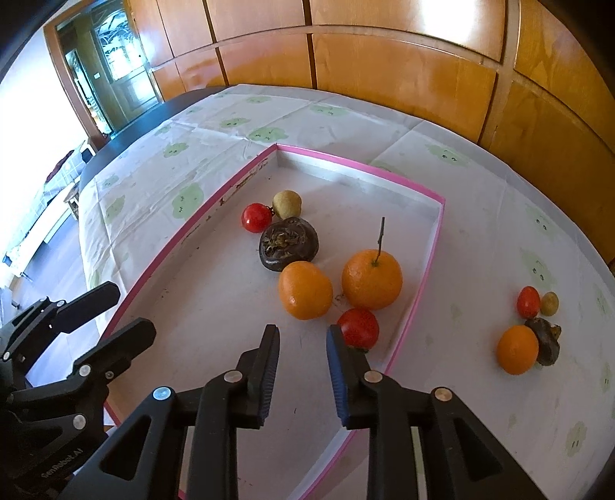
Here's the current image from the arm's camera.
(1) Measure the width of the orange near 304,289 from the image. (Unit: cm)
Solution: I'd say 3.4 cm.
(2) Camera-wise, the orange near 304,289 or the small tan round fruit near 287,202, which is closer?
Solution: It's the orange.
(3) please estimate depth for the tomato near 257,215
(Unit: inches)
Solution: Roughly 7.5 in.
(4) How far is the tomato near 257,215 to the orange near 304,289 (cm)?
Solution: Just about 8.2 cm.
